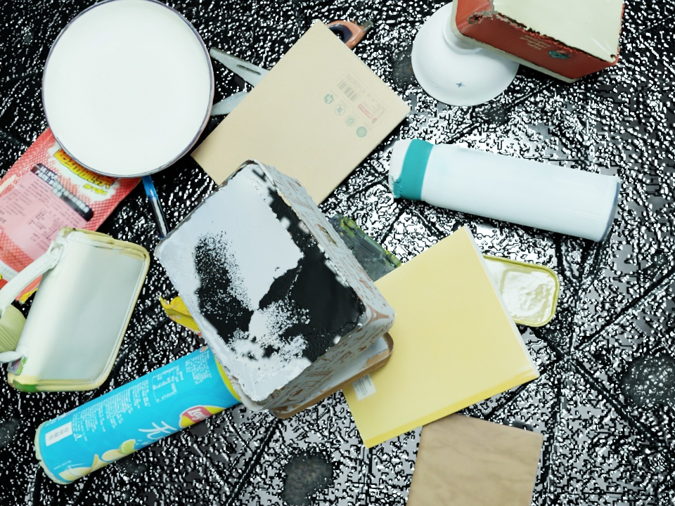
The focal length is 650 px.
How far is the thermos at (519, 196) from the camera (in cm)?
65.2
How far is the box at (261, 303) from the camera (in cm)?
58.7
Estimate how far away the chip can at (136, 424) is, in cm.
66.3
